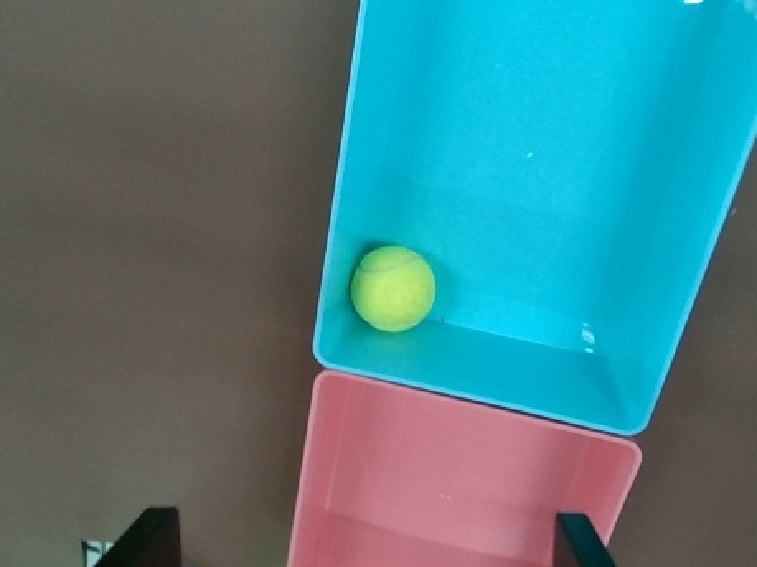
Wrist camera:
**Question:** Alignment to the blue bin at pixel x=569, y=56, two components please: lateral and vertical.
[A] 5.0 inches right / 7.7 inches down
[B] 5.0 inches left / 7.7 inches up
[C] 5.0 inches left / 7.7 inches down
[D] 5.0 inches right / 7.7 inches up
**Answer:** D

**Question:** Along the approach axis only, how far from the fingertips to the blue bin at pixel x=569, y=56?
[A] 25.1 inches
[B] 12.6 inches
**Answer:** B

**Question:** remaining gripper advance to the ball at pixel x=394, y=282?
[A] 8.8 inches
[B] 18.7 inches
[C] 27.2 inches
[D] 12.8 inches
**Answer:** D

